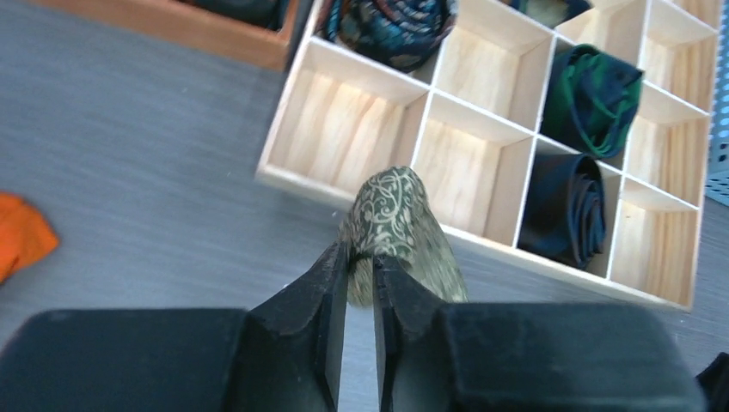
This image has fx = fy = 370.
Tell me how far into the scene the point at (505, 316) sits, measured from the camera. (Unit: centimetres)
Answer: 3.4 centimetres
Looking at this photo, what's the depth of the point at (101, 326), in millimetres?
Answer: 34 millimetres
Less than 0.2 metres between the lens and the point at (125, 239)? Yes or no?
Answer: No
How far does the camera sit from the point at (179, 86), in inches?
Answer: 11.7 inches
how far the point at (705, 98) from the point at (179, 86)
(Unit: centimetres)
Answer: 54.9 centimetres
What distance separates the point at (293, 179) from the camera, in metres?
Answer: 0.268 metres
